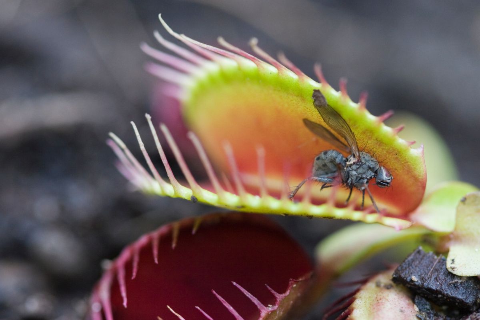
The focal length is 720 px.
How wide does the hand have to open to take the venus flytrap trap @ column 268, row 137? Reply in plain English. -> Roughly 1.3 cm.
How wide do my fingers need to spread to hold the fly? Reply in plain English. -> Around 0.7 cm across.
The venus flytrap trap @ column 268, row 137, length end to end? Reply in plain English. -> Roughly 2.5 cm at its longest.
